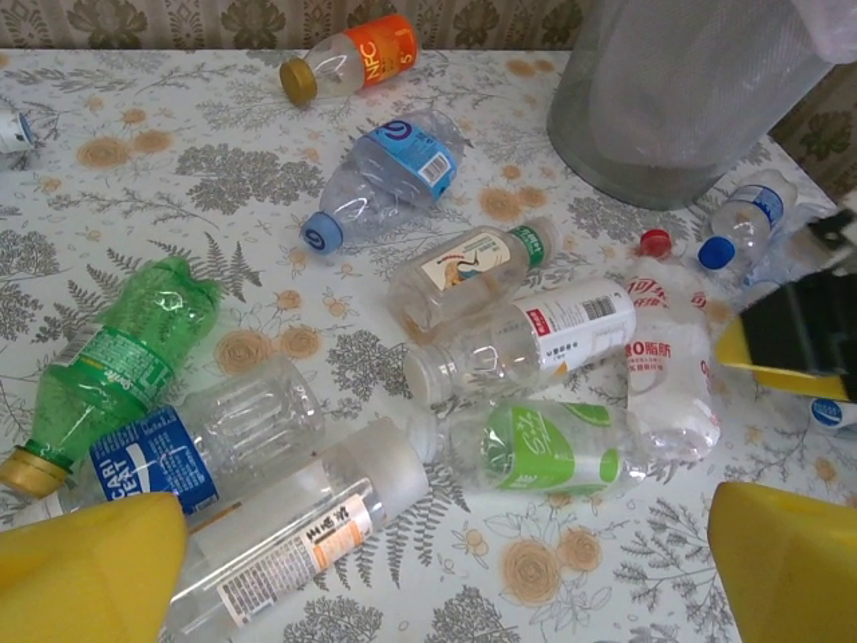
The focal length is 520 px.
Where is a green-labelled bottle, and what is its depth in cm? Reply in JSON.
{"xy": [506, 445], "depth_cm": 32.9}
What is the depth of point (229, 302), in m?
0.404
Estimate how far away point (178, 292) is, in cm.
34.0
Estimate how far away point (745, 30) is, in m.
0.402
